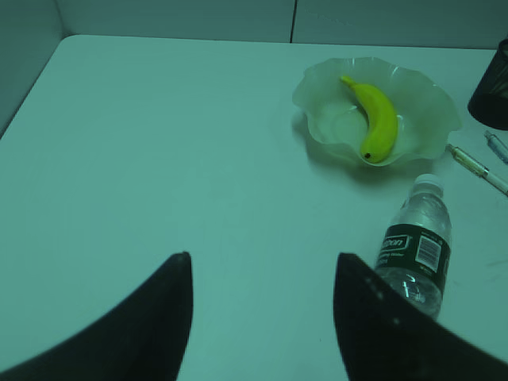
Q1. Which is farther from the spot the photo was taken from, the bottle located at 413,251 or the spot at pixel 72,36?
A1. the spot at pixel 72,36

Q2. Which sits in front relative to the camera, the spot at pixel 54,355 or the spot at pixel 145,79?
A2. the spot at pixel 54,355

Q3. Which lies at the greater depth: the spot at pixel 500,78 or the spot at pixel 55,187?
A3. the spot at pixel 500,78

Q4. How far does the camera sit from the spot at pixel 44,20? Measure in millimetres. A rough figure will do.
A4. around 610 millimeters

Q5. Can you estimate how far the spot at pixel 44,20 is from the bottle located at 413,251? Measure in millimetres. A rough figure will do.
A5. around 616 millimeters

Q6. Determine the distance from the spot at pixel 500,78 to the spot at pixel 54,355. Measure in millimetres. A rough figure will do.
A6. around 616 millimeters

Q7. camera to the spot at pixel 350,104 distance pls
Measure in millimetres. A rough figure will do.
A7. around 582 millimeters

